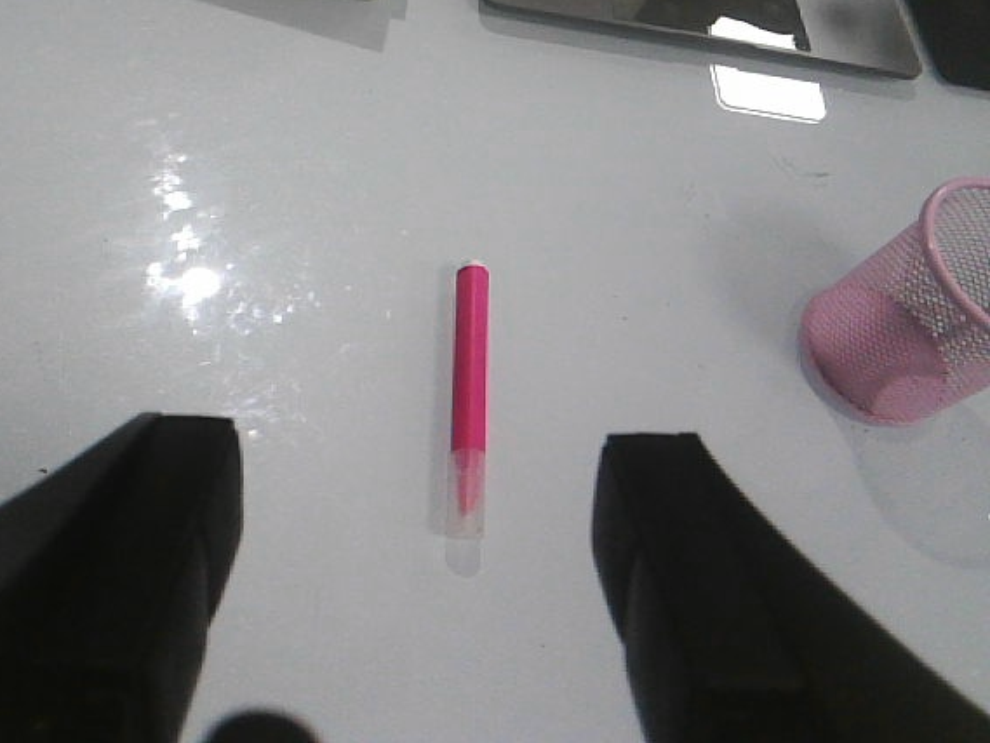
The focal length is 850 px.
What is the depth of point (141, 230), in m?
0.396
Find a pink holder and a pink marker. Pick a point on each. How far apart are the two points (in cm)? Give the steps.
Pink holder: at (895, 334), depth ≈ 39.4 cm
Pink marker: at (470, 355), depth ≈ 38.7 cm
Gap across the image ≈ 19.5 cm
Depth gap = 39.4 - 38.7 = 0.7 cm
Total distance = sqrt(gap across the image^2 + depth gap^2) = sqrt(19.5^2 + 0.7^2) = 19.5 cm
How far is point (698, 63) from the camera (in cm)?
54.0
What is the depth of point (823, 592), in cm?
8.2
